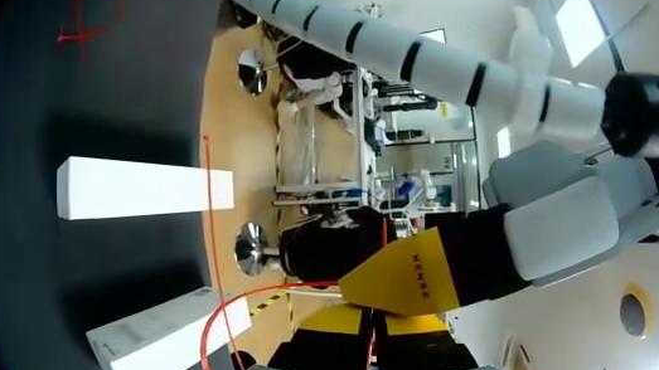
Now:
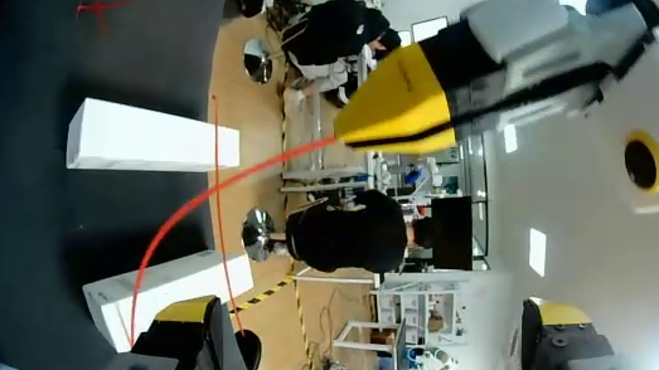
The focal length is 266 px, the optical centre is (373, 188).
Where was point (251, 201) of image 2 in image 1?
[244, 215]
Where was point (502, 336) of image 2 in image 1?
[494, 346]
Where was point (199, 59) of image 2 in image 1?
[190, 87]
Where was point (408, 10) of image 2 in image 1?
[406, 20]
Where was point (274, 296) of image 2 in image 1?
[267, 309]
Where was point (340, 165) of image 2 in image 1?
[334, 178]
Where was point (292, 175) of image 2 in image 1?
[286, 189]
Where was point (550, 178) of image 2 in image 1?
hidden
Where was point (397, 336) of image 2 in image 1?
hidden
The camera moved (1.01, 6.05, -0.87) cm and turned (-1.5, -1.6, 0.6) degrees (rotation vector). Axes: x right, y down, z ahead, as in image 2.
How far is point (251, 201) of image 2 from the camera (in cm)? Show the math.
Same point in image 1: (244, 215)
Lens distortion: too large to triangulate
Depth by eye ~ 167.2 cm
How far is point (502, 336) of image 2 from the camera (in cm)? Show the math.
Same point in image 1: (494, 346)
Lens distortion: too large to triangulate
Depth by eye ~ 403.2 cm
